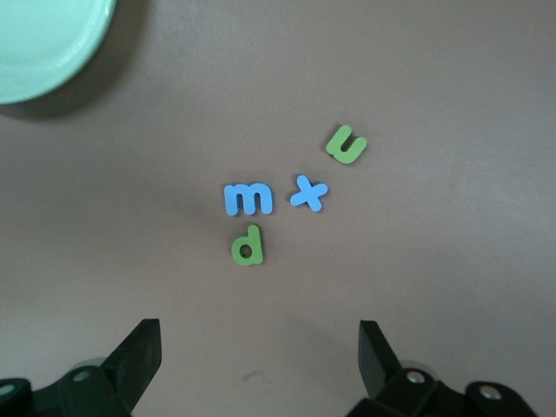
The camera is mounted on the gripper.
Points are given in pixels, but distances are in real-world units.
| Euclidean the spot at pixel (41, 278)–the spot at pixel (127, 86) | 7.3 inches |
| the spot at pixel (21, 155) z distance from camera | 10.8 inches |
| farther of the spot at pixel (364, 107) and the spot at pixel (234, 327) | The spot at pixel (234, 327) |
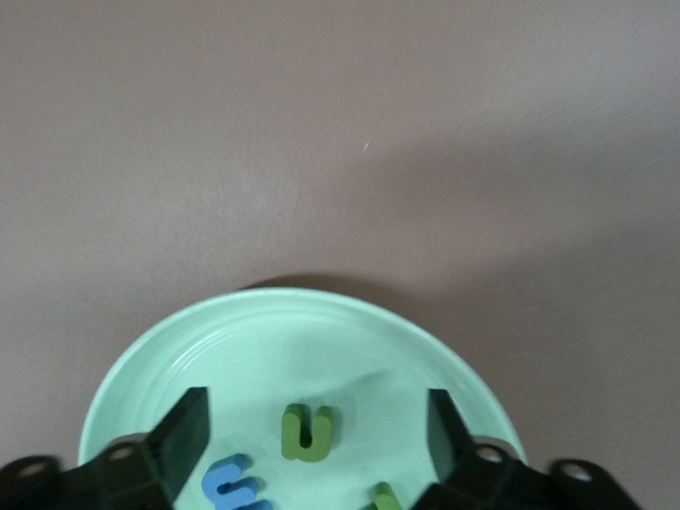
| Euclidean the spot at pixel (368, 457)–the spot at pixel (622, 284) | 5.5 inches |
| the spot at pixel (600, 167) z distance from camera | 6.7 inches |
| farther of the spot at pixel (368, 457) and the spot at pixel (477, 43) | The spot at pixel (368, 457) |
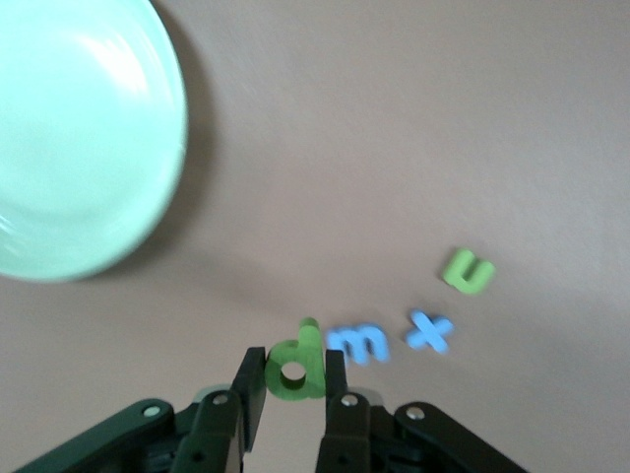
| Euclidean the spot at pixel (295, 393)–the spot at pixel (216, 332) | 4.9 inches |
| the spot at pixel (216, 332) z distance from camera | 10.2 inches |
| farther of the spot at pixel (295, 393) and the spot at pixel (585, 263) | The spot at pixel (585, 263) |
